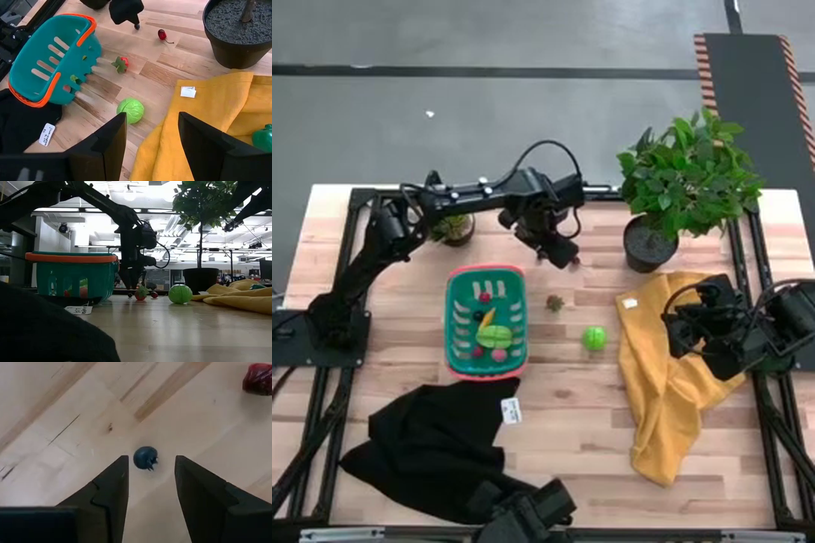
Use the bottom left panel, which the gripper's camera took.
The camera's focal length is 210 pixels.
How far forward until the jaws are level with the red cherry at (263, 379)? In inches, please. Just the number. 0.6
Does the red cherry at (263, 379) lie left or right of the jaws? right
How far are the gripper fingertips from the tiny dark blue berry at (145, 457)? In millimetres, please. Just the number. 17
